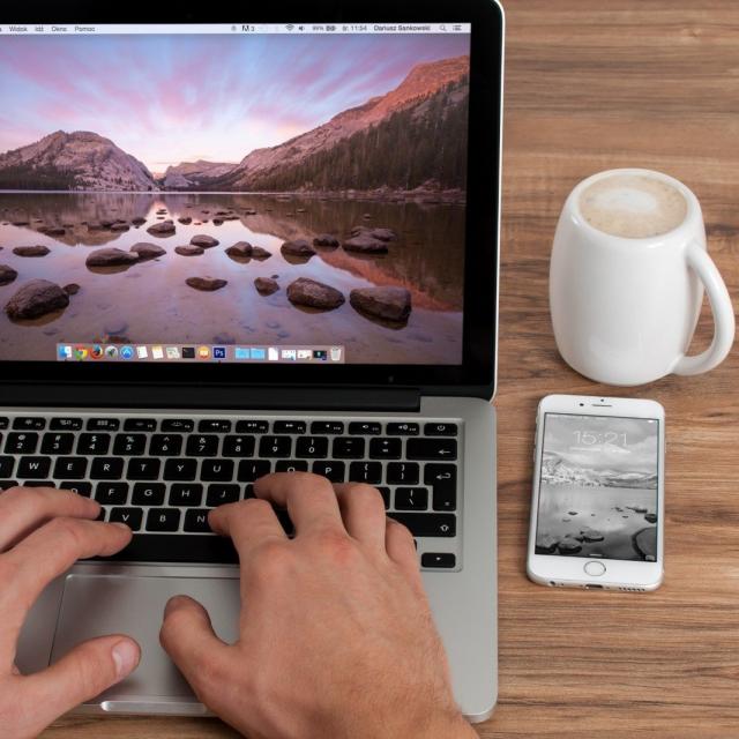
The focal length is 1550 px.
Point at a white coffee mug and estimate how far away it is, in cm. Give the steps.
Pixel: (635, 280)
Edge pixels: (619, 171), (649, 381)
Apparent size = sqrt((649 - 619)**2 + (381 - 171)**2) = 212 px
True size ~ 11.6 cm
Distance from the camera = focal length * true size / apparent size = 1550 * 11.6 / 212 = 84.8 cm
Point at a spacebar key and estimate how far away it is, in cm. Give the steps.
Pixel: (177, 549)
Edge pixels: (96, 558), (234, 550)
Apparent size = sqrt((234 - 96)**2 + (558 - 550)**2) = 138 px
True size ~ 7.1 cm
Distance from the camera = focal length * true size / apparent size = 1550 * 7.1 / 138 = 79.7 cm
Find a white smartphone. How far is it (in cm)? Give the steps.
Pixel: (598, 494)
Edge pixels: (596, 587), (601, 397)
Apparent size = sqrt((601 - 596)**2 + (587 - 397)**2) = 190 px
True size ~ 10.0 cm
Distance from the camera = focal length * true size / apparent size = 1550 * 10.0 / 190 = 81.6 cm
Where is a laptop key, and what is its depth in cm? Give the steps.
Pixel: (427, 523)
Edge pixels: (388, 515), (455, 528)
Apparent size = sqrt((455 - 388)**2 + (528 - 515)**2) = 68 px
True size ~ 3.5 cm
Distance from the camera = focal length * true size / apparent size = 1550 * 3.5 / 68 = 79.8 cm
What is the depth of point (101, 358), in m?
0.864
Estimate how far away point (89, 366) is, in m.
0.866
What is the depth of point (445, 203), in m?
0.823
